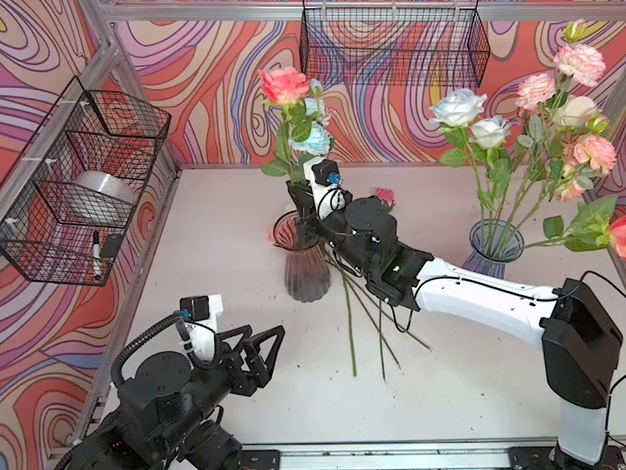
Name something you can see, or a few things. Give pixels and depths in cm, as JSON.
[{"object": "pink carnation stem", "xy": [545, 93], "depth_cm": 69.9}, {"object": "blue white rose stem", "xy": [487, 136], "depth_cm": 74.4}, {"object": "purple glass vase", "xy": [494, 242], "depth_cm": 84.5}]
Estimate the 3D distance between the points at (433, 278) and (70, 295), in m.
0.719
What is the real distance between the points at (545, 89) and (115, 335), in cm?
100.4
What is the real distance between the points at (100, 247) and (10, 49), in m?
0.345
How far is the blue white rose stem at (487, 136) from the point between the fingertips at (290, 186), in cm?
35.1
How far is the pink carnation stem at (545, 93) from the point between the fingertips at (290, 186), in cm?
44.7
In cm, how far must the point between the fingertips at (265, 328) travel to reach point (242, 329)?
3.8
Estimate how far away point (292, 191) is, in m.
0.727
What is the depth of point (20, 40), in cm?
71.9
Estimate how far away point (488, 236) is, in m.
0.845
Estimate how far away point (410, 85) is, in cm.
109.8
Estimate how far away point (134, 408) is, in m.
0.443
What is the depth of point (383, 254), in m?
0.602
